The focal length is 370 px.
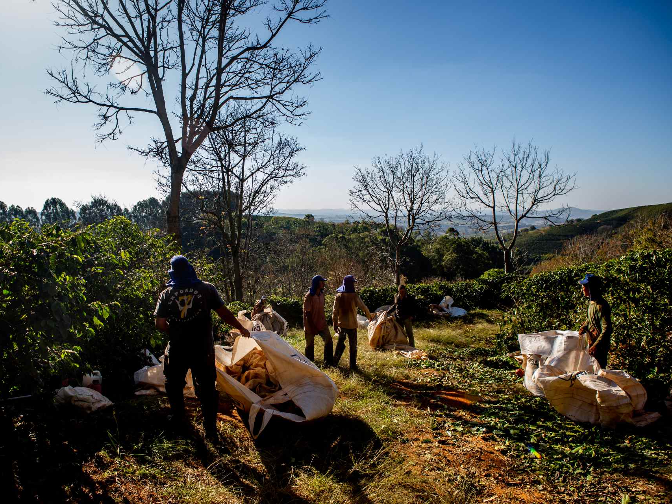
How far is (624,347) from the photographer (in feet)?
19.5

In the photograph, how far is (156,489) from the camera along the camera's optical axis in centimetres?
273

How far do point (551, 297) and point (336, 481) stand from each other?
242 inches

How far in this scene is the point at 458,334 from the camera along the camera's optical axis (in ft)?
36.5

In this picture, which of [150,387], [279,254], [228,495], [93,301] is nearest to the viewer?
[228,495]

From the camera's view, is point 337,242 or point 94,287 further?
point 337,242

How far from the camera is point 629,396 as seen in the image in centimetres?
398

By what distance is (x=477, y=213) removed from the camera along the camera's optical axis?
74.3 feet

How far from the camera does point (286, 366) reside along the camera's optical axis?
13.4ft

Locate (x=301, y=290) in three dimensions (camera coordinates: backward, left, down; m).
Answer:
(-22.94, 2.15, 2.40)

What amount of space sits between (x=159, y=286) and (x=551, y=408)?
6124 mm

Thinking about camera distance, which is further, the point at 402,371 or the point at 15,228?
the point at 402,371

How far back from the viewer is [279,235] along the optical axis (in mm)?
28726

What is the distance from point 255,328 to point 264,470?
9.67 feet

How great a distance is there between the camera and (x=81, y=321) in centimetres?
280

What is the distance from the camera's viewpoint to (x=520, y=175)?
2193 centimetres

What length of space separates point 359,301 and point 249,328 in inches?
80.2

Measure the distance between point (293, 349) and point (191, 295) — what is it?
1506 mm

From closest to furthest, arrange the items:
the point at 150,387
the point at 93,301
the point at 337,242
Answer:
the point at 93,301 < the point at 150,387 < the point at 337,242

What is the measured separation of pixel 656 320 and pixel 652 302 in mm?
247

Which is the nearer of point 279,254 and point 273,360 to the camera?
point 273,360

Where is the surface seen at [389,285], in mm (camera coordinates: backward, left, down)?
(-17247, -2463, 1566)

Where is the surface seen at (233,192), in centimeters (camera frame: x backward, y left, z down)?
(-1808, 510, -293)
